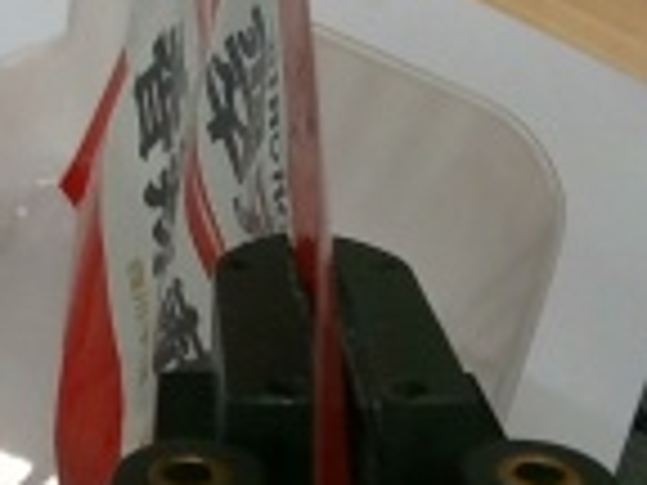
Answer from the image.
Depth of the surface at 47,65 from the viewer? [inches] 9.8 in
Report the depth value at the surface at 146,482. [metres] 0.070 m
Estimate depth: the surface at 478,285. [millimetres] 248 mm
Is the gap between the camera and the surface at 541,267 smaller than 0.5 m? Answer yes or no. yes
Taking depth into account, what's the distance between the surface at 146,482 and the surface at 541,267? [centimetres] 15.7 cm
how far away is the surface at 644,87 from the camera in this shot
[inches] 13.9 in
